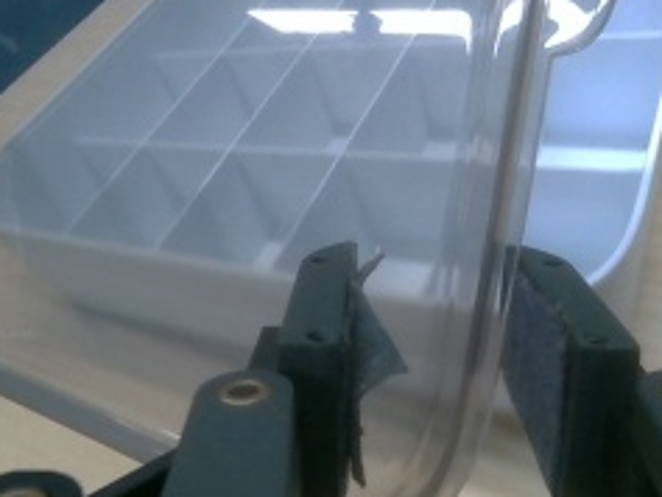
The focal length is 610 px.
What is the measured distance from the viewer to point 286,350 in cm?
7.4

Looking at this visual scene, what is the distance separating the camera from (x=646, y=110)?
0.897 feet

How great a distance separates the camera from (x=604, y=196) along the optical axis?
0.268 meters

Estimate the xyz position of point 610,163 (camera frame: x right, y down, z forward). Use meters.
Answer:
(0.133, -0.040, 0.279)

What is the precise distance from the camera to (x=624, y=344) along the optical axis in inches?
2.75

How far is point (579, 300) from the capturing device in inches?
3.19

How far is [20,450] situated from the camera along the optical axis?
0.298 m

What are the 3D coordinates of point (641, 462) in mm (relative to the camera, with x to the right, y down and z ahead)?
(35, 24, 65)

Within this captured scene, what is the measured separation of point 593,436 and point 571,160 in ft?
0.794

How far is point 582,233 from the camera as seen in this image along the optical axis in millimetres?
261

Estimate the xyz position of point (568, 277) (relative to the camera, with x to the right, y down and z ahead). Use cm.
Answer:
(3.6, 0.4, 8.9)

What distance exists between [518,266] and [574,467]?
3.6 centimetres

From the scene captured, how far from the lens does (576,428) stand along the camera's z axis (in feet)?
0.233

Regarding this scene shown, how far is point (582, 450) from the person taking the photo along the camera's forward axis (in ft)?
0.235
